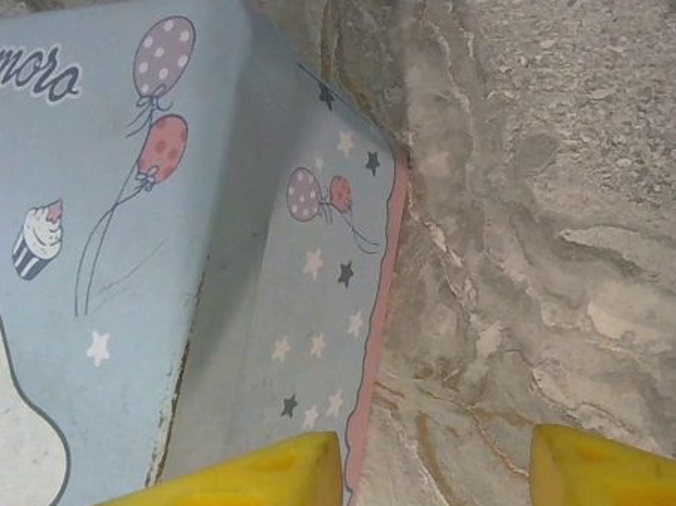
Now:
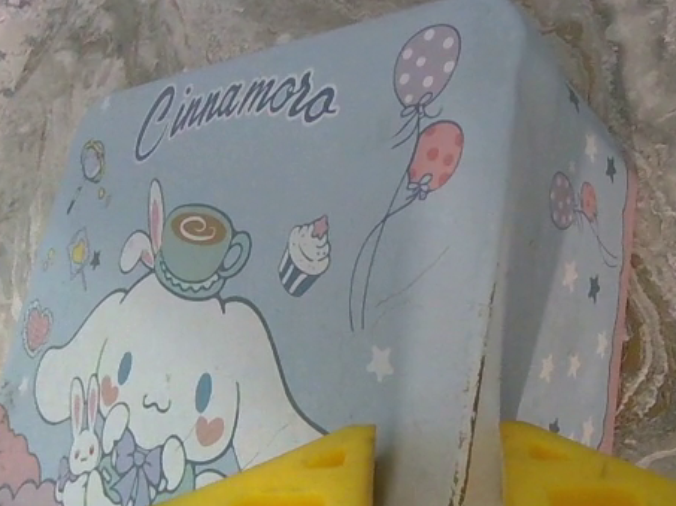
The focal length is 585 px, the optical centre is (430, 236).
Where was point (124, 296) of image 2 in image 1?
out of view
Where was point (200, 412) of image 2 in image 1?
out of view
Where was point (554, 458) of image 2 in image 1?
on the gripper
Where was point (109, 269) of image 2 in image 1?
out of view
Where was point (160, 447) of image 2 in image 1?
out of view
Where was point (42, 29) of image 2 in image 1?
out of view
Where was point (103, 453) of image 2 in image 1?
out of view
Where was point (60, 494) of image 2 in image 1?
out of view
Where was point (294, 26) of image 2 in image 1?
out of view
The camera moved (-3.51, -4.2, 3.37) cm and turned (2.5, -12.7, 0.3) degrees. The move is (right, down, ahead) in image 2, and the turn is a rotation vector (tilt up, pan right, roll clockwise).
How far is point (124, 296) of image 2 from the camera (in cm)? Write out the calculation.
In image 1: out of view, so can't triangulate
Depth by eye: about 14.8 cm
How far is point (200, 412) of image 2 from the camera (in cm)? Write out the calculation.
In image 1: out of view, so can't triangulate
Depth by eye: about 11.8 cm
